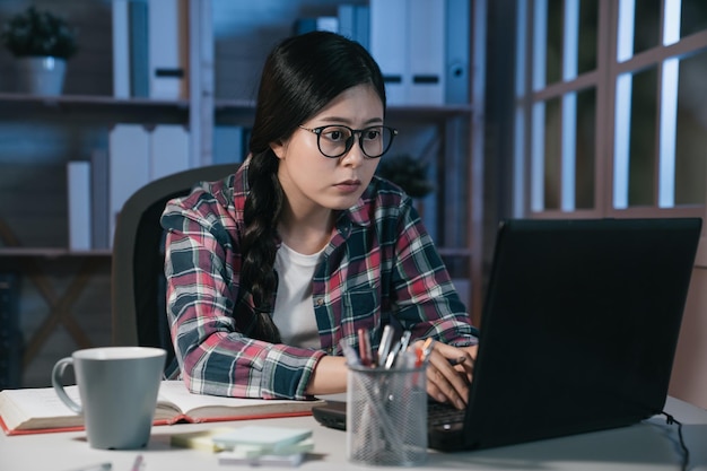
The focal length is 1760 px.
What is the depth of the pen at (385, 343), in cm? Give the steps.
Opposite edges: (390, 325), (379, 366)
Actual size across the line of sight ≈ 4.8 cm
Apparent size = √((390 − 379)² + (366 − 325)²) = 42 px
Depth = focal length × actual size / apparent size = 1760 × 4.8 / 42 = 201.1 cm
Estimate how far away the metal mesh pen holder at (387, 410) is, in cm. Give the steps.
Opposite edges: (387, 370), (387, 466)
Actual size across the line of sight ≈ 10.6 cm
Apparent size = 466 − 370 = 96 px
Depth = focal length × actual size / apparent size = 1760 × 10.6 / 96 = 194.3 cm
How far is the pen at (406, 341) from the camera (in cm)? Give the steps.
Opposite edges: (406, 330), (403, 351)
Actual size across the line of sight ≈ 2.4 cm
Apparent size = √((406 − 403)² + (351 − 330)²) = 21 px
Depth = focal length × actual size / apparent size = 1760 × 2.4 / 21 = 201.1 cm
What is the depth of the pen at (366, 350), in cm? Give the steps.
Opposite edges: (361, 328), (368, 367)
Actual size across the line of sight ≈ 4.4 cm
Apparent size = √((368 − 361)² + (367 − 328)²) = 40 px
Depth = focal length × actual size / apparent size = 1760 × 4.4 / 40 = 193.6 cm
